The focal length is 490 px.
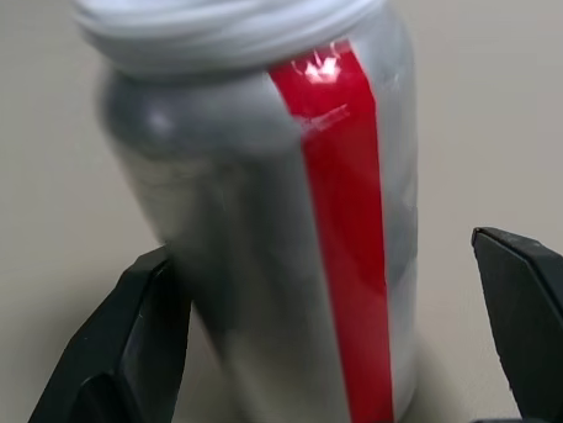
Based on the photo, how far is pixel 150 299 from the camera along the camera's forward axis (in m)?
0.10

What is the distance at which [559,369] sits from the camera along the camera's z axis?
0.08 m

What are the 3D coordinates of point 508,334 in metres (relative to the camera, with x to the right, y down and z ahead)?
(0.048, 0.026, 0.100)

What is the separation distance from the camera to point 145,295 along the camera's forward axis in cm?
9.4

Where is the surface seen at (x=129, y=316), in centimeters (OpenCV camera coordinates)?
(-2.7, 1.9, 8.8)

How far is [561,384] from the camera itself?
3.06 inches

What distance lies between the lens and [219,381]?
0.522 feet

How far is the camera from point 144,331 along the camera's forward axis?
0.293ft

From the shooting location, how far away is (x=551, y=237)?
7.17 inches

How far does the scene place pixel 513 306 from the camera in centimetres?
9.9
